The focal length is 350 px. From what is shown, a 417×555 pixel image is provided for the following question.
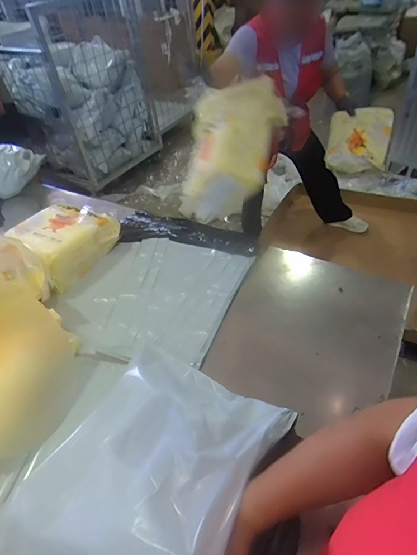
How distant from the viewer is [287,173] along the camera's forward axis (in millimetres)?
2548

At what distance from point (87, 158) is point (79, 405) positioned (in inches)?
92.95

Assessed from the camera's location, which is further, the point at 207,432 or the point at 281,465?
the point at 207,432

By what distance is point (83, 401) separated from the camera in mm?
708

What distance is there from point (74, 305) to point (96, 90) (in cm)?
221.9

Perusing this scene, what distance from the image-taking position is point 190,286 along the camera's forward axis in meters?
0.93

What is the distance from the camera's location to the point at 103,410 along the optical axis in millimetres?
563

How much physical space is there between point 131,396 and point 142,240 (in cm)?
60.4

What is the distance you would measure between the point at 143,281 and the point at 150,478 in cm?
55.2

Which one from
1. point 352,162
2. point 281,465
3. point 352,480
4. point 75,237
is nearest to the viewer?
point 352,480

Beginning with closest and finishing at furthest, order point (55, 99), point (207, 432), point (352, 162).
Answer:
point (207, 432), point (352, 162), point (55, 99)

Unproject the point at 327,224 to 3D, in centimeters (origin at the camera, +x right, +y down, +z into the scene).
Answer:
(78.5, -35.1, 232.2)

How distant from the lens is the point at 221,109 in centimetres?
96.5

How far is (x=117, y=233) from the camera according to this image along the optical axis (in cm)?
102.9

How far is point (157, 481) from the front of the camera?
0.46 meters

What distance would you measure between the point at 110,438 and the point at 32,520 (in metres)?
0.14

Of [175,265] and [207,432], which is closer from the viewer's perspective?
[207,432]

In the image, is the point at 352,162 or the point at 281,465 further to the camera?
the point at 352,162

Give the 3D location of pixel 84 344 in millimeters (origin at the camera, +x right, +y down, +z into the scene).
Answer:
(-289, 155, 819)

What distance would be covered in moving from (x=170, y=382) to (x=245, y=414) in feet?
0.43

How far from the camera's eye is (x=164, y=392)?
56.8cm

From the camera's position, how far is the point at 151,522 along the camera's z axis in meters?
0.43

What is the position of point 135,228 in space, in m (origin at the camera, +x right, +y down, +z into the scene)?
(-0.231, -0.157, 1.119)
